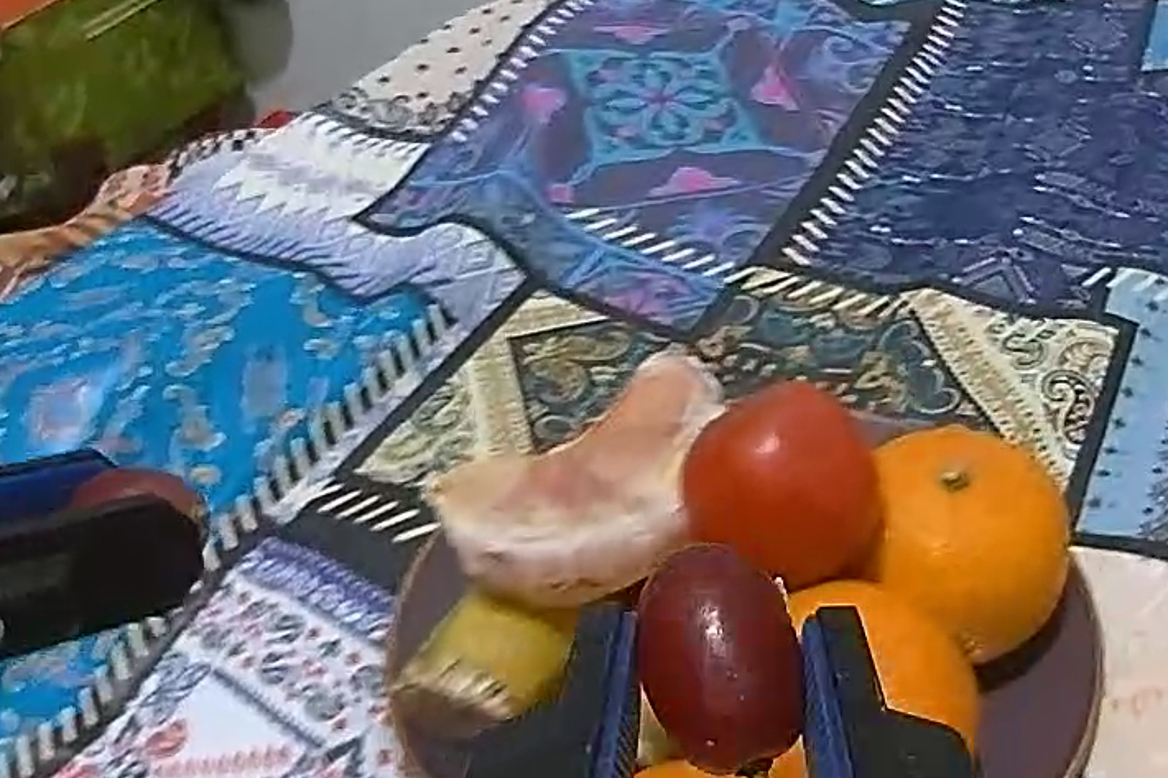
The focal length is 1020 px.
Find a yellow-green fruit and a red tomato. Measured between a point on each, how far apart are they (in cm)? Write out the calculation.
Yellow-green fruit: pixel (492, 647), depth ≈ 23.4 cm
Red tomato: pixel (783, 482), depth ≈ 22.8 cm
Offset in the image plane ≈ 7.9 cm
Depth offset = 23.4 − 22.8 = 0.6 cm
Distance = √(offset in the image plane² + depth offset²) = √(7.9² + 0.6²) = 7.9 cm
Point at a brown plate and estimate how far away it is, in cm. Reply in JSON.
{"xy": [1052, 704], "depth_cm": 24.2}
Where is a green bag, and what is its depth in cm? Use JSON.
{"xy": [64, 79], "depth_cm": 120.8}
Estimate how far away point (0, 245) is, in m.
0.875
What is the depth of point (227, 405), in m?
0.372
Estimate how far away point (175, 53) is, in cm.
139.3
